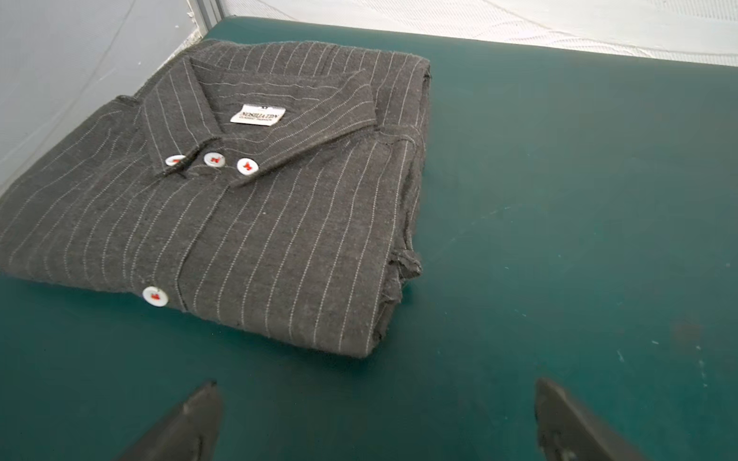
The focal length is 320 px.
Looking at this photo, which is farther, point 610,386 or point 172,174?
point 172,174

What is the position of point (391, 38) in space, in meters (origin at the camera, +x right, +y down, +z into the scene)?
(0.026, -0.208, 0.363)

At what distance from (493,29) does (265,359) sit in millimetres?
378

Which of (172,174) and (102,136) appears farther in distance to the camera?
(102,136)

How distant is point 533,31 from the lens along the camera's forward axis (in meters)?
0.337

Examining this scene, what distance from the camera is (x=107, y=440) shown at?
0.144 metres

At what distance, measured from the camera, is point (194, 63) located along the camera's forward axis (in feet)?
0.818

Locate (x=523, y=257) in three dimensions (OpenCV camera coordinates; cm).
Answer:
(9.4, 1.5, 19.1)

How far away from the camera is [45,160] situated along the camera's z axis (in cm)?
20.2

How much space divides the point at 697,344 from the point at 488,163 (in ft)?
0.493

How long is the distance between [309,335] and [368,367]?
0.119ft

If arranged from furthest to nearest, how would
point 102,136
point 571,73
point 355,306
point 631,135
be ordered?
point 571,73, point 631,135, point 102,136, point 355,306

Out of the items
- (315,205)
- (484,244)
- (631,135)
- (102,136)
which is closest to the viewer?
(315,205)

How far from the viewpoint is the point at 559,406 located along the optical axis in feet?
0.273

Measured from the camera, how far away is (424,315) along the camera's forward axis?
0.172 metres

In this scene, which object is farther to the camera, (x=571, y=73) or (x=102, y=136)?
(x=571, y=73)

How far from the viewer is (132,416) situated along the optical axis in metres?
0.149

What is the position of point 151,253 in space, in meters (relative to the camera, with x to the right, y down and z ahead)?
(-0.107, 0.010, 0.160)

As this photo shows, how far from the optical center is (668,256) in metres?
0.188

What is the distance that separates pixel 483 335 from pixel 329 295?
3.28 inches

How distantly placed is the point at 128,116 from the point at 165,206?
10.5cm

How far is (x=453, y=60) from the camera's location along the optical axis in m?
0.329

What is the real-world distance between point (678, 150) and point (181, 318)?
36.6 cm
